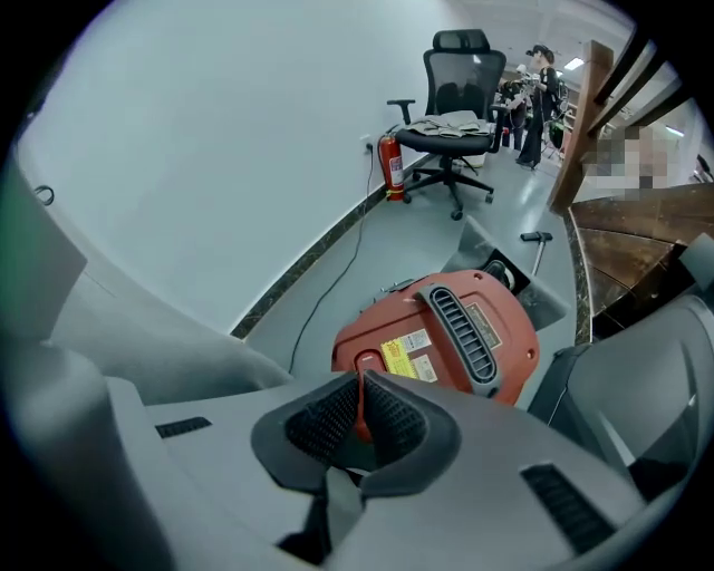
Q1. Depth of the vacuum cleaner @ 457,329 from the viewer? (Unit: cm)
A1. Somewhere near 15.1 centimetres.

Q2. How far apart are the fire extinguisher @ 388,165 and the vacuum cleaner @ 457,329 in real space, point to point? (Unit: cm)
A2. It comes to 119.0 centimetres.

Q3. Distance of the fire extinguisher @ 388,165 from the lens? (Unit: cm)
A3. I'd say 97.7 centimetres.

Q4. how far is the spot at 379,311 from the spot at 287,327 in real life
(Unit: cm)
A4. Just about 67.7 centimetres.

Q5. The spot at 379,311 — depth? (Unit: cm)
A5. The spot at 379,311 sits about 22.8 centimetres away.

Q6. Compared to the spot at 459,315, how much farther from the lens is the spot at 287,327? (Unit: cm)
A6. Roughly 60.4 centimetres farther from the camera.

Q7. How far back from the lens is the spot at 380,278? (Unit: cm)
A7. Estimated at 82.9 centimetres.

